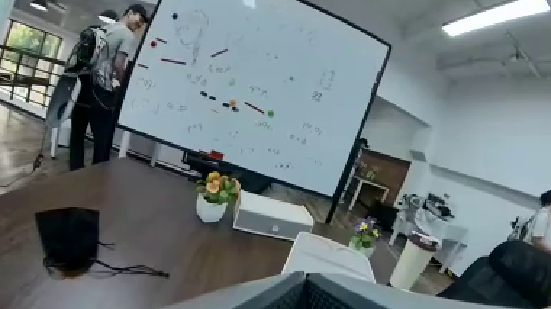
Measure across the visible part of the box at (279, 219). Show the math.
Physical size ≈ 24.5 cm
Edge pixels: (235, 209), (312, 228)
Apparent size = √((312 - 235)² + (228 - 209)²) = 79 px
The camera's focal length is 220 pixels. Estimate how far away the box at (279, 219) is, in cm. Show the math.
Distance = focal length · physical size / apparent size = 220 · 24.5 / 79 = 68.2 cm
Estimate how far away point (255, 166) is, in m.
1.030
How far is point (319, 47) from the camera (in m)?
0.969
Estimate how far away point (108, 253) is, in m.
0.317
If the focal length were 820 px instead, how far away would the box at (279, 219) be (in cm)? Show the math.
Distance = focal length · physical size / apparent size = 820 · 24.5 / 79 = 254.3 cm
